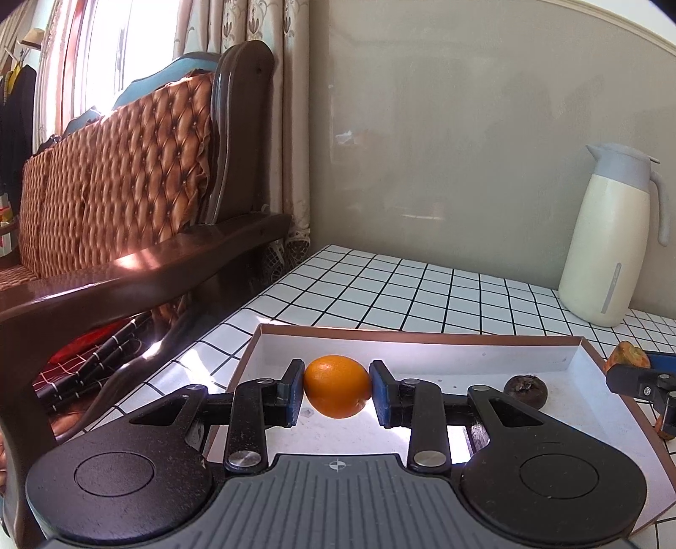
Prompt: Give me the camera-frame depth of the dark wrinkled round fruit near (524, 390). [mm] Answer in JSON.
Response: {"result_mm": 225}

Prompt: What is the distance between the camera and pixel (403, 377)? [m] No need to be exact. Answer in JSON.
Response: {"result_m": 0.27}

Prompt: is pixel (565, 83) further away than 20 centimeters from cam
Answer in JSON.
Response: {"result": true}

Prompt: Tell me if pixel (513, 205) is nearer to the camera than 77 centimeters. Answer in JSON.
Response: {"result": true}

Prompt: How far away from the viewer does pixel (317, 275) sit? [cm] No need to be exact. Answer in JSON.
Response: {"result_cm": 48}

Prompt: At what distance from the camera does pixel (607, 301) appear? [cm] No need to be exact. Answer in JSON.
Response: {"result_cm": 33}

